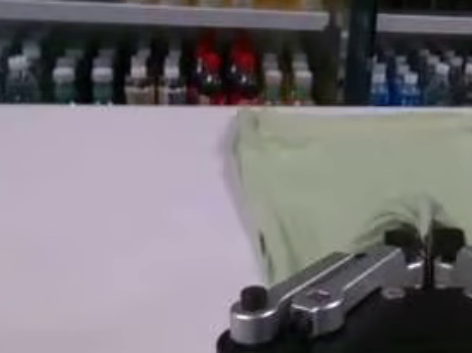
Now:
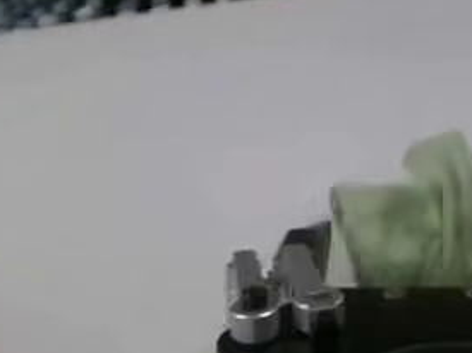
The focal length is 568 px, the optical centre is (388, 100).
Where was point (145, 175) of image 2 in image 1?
[87, 316]
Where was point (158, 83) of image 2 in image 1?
[111, 194]
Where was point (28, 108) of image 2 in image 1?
out of view
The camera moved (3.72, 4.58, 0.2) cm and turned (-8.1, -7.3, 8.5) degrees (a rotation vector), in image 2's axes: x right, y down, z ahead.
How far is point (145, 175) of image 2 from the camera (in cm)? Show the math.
Match in image 1: (87, 316)
Lens distortion: small
Corrected for the turn = (87, 316) rotated by (8.1, 7.3, -8.5) degrees = (211, 252)
Disparity in y = 252 - 175 = 77 px
Pixels from centre = 252 - 100 = 152 px
Depth = (focal length · move down - pixels from centre · move ahead) / disparity = (568 · 4.58 - 152 · 0.2) / 77 = (2601.44 - 30.4) / 77 = 2571.04 / 77 = 33.4 cm
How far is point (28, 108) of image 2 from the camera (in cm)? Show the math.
Match in image 1: out of view, so can't triangulate
Depth ≈ 40.1 cm
